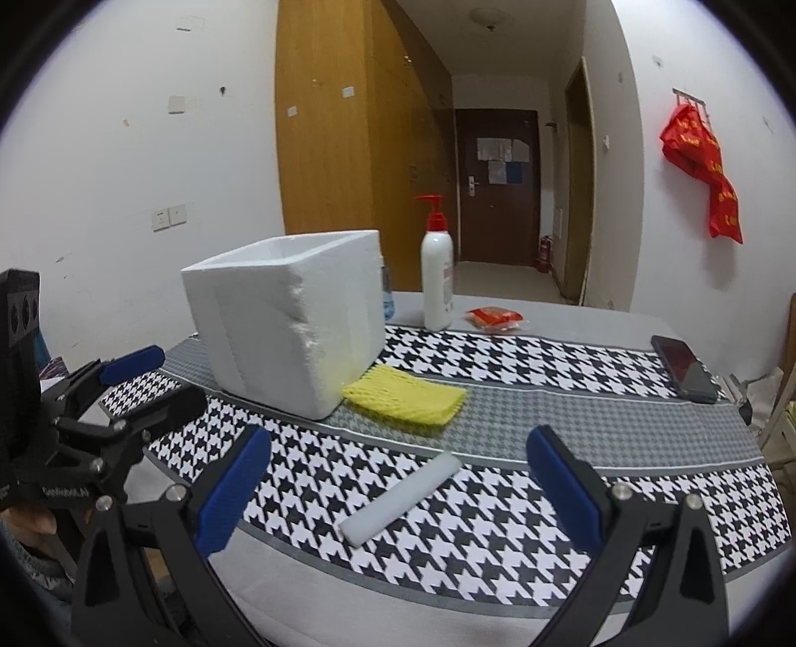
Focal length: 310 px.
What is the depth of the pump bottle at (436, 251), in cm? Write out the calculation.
True size ≈ 19.4 cm
Edges: (433, 194), (441, 330)
Size in the image = √((441 − 433)² + (330 − 194)²) = 136 px
Distance = focal length × true size / size in the image = 310 × 19.4 / 136 = 44.2 cm
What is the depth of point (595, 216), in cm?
154.2
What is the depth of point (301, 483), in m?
0.219
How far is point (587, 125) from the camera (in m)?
1.667
